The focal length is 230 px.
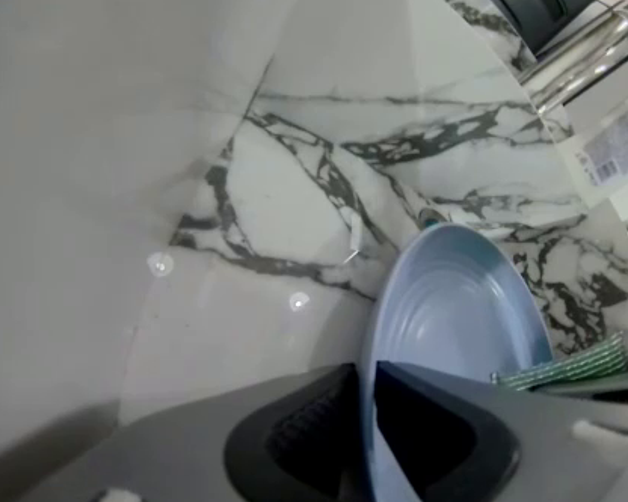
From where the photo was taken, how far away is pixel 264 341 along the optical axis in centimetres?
9.7

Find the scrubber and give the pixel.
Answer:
(571, 367)

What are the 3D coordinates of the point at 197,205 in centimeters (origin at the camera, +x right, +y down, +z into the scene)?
(-5.9, -2.3, 11.1)

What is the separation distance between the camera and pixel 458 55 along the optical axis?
0.098 m

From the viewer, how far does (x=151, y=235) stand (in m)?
0.095

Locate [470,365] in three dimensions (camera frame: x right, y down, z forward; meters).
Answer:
(0.121, 0.094, 0.141)

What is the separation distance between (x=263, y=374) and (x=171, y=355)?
0.125ft

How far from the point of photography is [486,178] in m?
0.173

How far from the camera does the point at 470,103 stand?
4.81 inches

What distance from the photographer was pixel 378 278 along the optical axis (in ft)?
0.456

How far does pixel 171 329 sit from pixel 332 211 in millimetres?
110

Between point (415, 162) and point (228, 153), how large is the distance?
151 millimetres

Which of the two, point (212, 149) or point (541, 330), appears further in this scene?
point (541, 330)

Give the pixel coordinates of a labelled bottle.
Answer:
[624, 143]

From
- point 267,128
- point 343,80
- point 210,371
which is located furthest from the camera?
point 267,128

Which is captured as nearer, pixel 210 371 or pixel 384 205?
pixel 210 371

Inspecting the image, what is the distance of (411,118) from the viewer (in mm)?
147

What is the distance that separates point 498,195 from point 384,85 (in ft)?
0.544

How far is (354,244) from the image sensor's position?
0.468ft
